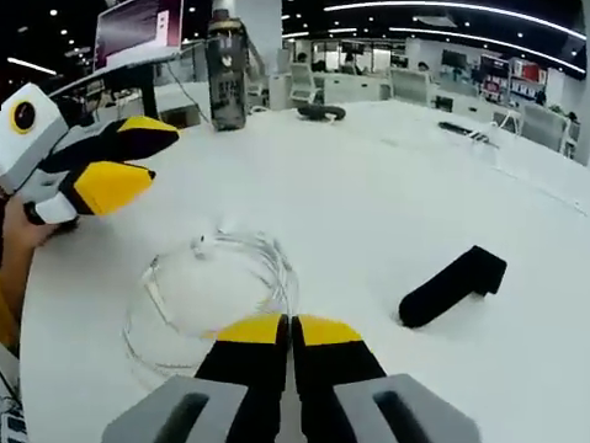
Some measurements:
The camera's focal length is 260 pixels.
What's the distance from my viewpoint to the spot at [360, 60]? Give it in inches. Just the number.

171.8

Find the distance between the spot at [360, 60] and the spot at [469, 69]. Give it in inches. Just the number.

90.6

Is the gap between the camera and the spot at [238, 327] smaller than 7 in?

Yep.

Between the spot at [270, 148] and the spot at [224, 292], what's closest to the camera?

spot at [224, 292]

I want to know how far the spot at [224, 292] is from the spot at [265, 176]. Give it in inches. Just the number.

6.6

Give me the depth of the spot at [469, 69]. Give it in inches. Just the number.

141.2

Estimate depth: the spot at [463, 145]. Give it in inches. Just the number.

17.8

